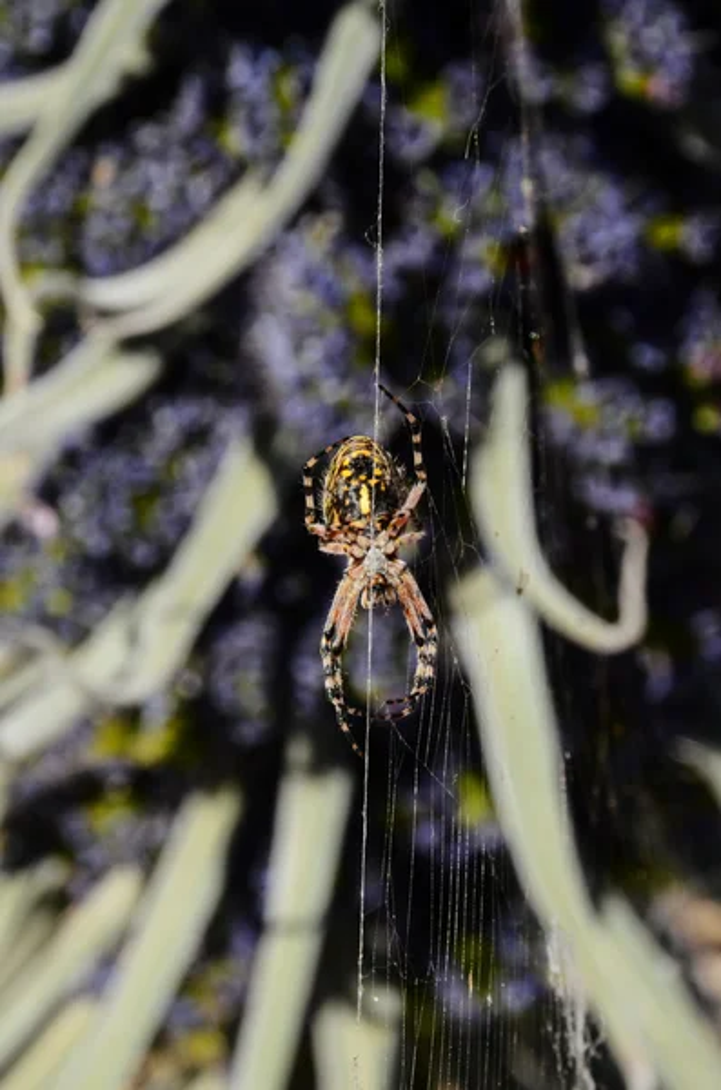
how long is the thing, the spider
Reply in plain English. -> The longest side of the spider is approximately 3.8 cm.
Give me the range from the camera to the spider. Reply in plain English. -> From the lens, the spider is about 16.6 cm away.
